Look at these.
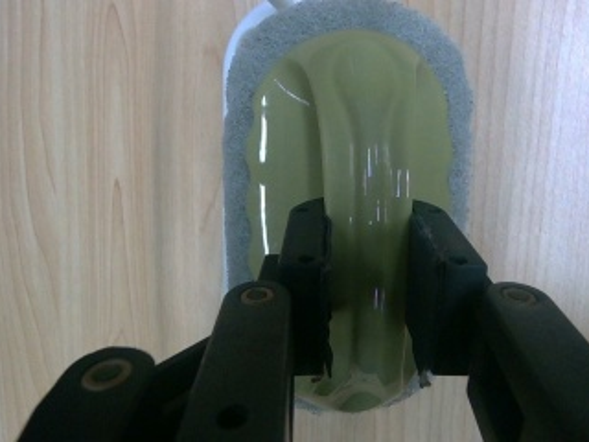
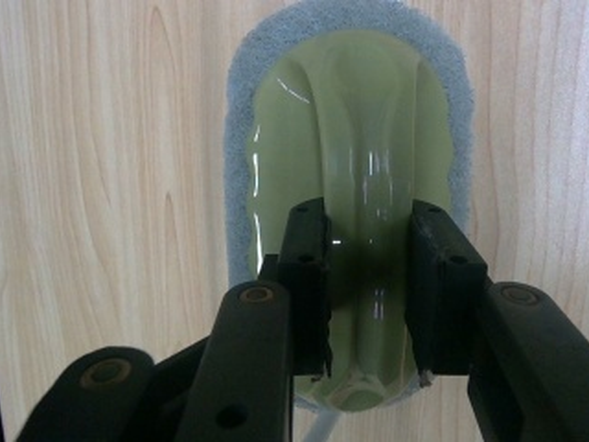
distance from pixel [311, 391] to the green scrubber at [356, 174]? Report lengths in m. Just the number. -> 0.057
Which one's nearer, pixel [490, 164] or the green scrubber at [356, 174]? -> green scrubber at [356, 174]
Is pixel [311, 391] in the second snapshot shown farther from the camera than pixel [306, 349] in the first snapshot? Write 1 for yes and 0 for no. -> 1
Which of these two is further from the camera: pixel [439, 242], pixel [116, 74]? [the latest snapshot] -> pixel [116, 74]
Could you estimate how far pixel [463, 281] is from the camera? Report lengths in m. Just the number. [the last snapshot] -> 0.074
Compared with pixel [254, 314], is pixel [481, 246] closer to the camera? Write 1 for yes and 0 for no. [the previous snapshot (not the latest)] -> 0
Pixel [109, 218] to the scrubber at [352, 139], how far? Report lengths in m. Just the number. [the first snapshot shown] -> 0.197
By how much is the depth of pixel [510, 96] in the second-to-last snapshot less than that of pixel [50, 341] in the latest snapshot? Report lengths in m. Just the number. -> 0.139
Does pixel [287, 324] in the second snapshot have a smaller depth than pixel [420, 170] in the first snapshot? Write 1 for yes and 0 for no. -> 1
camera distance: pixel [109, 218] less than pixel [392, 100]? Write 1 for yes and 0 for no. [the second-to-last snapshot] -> 0
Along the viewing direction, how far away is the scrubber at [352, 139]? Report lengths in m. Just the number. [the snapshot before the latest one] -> 0.095
